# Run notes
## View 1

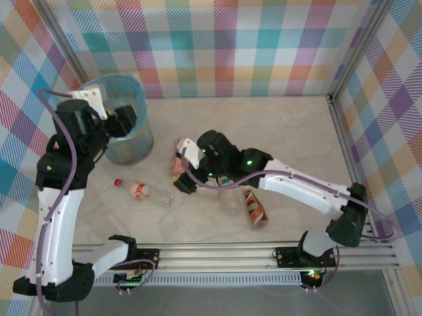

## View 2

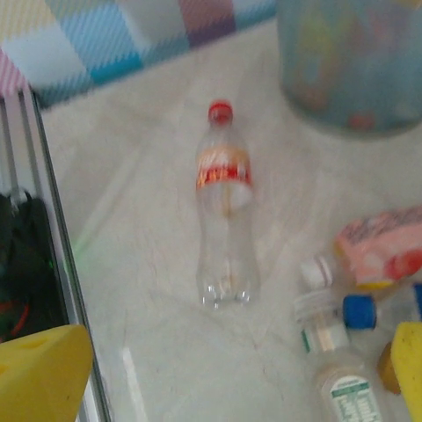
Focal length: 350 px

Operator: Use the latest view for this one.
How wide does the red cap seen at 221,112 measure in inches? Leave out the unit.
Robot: 1.1
